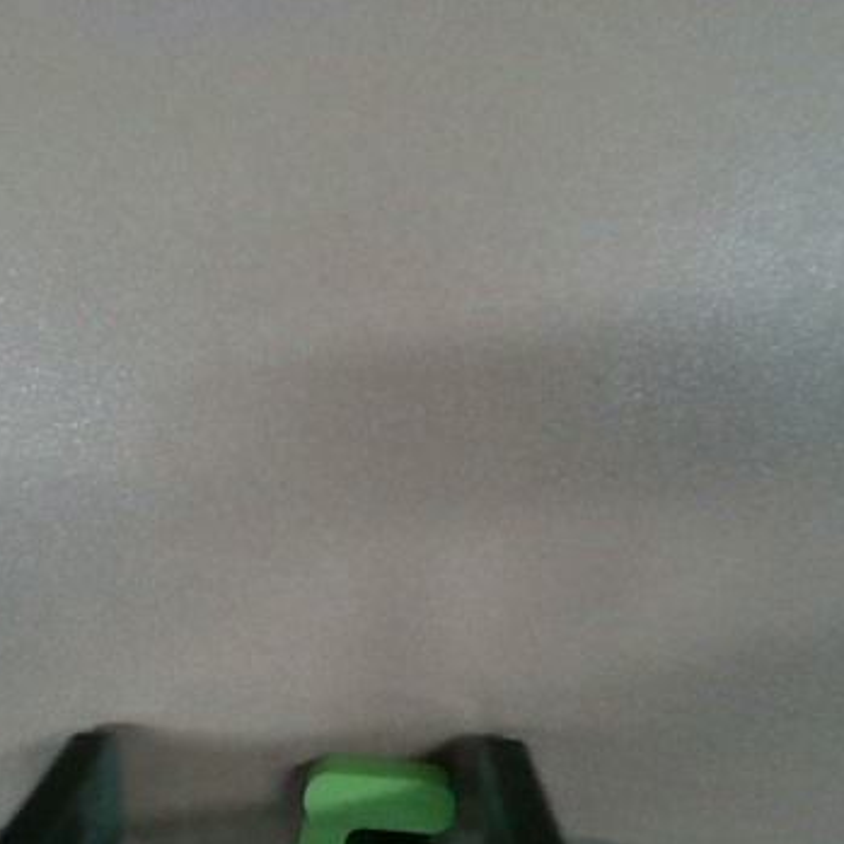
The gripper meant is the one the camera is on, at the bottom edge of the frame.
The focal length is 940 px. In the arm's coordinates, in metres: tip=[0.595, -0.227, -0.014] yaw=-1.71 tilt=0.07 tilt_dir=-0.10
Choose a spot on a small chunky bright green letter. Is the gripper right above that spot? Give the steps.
Small chunky bright green letter: at (376, 840)
Where the gripper would land: (297, 807)
Error right in the picture ~ 0.013 m
Error up in the picture ~ -0.001 m
Picture right, in the arm's axes = (cos(yaw), sin(yaw)) = (cos(-1.71), sin(-1.71)) = (-0.139, -0.990)
Picture up, in the arm's axes = (-sin(yaw), cos(yaw)) = (0.990, -0.139)
Move = error right * picture right + error up * picture up = 0.013 * (-0.139, -0.990) + (-0.001) * (0.990, -0.139) = (-0.003, -0.013) m
Goal = tip + move = (0.595, -0.227) + (-0.003, -0.013) = (0.592, -0.240) m
Distance to move = sqrt((-0.003)**2 + (-0.013)**2) = 0.013 m
Lined up (within 0.02 m)? 0.013 < 0.02, so yes
